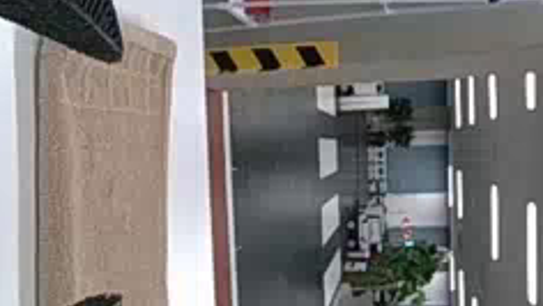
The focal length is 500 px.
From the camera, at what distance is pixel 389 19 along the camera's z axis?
6.483 feet

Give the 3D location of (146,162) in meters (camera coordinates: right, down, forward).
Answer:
(-0.104, 0.008, 0.431)

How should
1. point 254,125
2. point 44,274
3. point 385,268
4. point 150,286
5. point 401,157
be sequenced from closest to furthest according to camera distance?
point 44,274 < point 150,286 < point 254,125 < point 385,268 < point 401,157

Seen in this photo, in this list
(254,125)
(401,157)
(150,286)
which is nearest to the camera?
(150,286)

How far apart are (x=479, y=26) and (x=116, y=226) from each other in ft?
6.093

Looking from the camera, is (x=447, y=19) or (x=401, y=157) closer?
(x=447, y=19)

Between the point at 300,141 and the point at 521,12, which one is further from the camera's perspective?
the point at 300,141

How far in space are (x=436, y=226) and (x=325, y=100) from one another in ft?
14.425

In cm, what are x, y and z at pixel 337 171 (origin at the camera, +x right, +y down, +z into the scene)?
(112.9, 31.7, 841.8)

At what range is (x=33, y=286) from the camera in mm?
324

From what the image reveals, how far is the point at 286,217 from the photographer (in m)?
4.685

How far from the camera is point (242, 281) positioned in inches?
131.52

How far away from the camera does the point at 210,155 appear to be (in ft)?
9.451

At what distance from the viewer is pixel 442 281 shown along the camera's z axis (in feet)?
33.324

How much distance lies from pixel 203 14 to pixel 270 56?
0.322m

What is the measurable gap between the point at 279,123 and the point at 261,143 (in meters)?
0.659

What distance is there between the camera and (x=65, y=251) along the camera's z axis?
0.323 metres

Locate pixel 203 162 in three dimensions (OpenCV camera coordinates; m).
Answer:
(-0.077, 0.011, 0.588)

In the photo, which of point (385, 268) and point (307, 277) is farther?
point (385, 268)

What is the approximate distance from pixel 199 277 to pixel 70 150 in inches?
10.68

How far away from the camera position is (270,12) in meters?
2.031

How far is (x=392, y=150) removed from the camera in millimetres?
10494

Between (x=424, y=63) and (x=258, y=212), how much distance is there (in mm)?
2005
